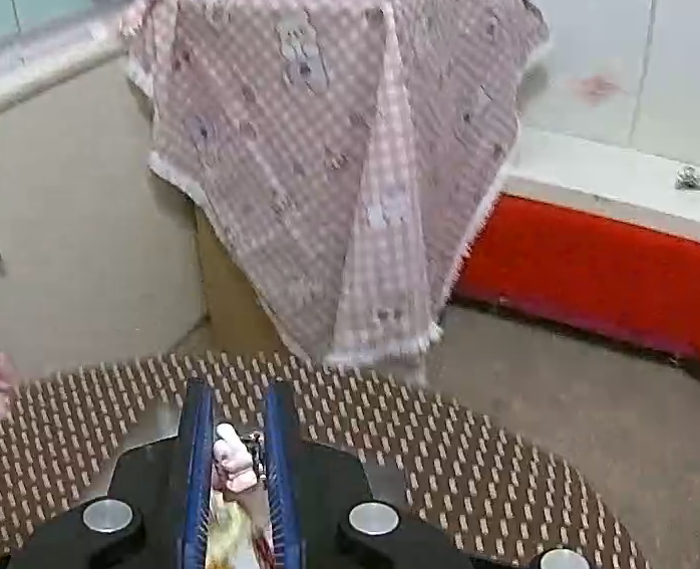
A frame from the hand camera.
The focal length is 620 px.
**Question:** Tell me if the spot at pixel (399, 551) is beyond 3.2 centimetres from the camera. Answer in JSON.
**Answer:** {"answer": true}

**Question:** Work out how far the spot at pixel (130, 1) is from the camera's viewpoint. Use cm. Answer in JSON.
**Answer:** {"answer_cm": 102.4}

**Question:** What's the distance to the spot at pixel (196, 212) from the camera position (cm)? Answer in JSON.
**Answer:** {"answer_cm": 125.5}

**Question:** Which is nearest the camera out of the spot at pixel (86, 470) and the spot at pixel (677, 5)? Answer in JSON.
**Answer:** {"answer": "spot at pixel (86, 470)"}

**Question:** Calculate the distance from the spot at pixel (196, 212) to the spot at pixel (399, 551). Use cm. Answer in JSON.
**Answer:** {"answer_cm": 124.0}

